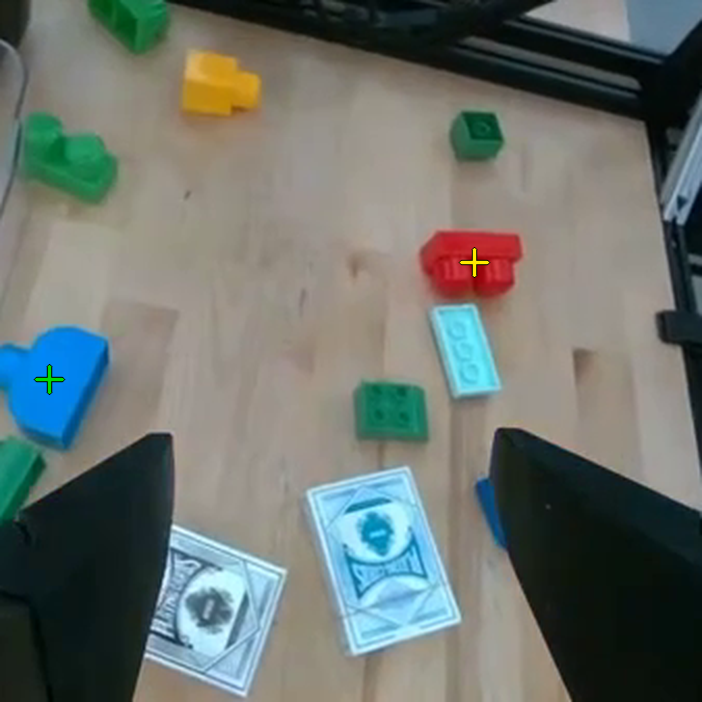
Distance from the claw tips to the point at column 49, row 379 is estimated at 29 centimetres.
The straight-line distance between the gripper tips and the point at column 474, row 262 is 39 centimetres.
